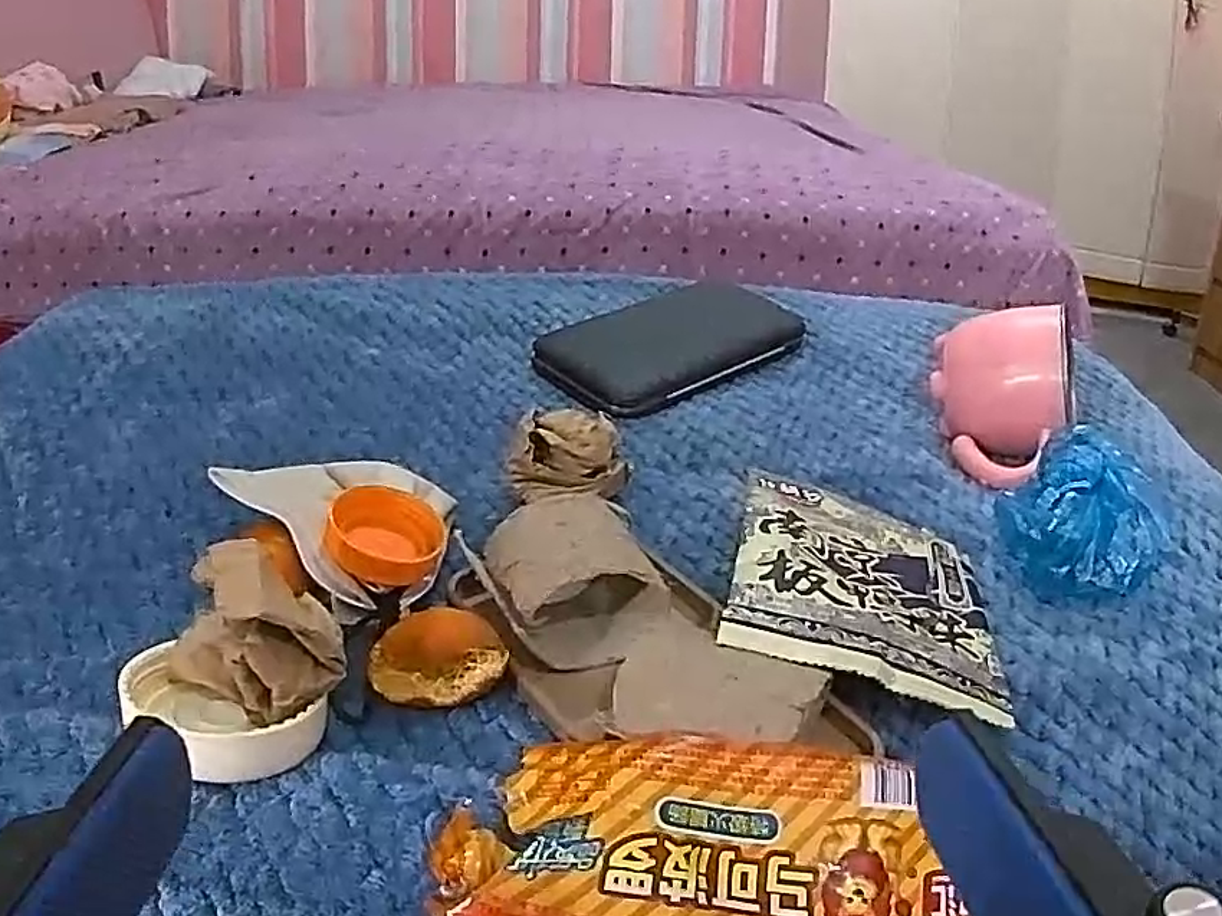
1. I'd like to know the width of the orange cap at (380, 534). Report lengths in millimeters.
Roughly 40 millimeters
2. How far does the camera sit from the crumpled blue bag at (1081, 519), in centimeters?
Roughly 29.8 centimeters
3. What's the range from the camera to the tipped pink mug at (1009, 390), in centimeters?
Roughly 38.2 centimeters
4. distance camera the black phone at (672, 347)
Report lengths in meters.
Roughly 0.472 meters
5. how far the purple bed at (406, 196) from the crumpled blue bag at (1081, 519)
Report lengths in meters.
Roughly 0.949 meters
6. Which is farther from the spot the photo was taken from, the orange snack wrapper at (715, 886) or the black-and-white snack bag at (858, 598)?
The black-and-white snack bag
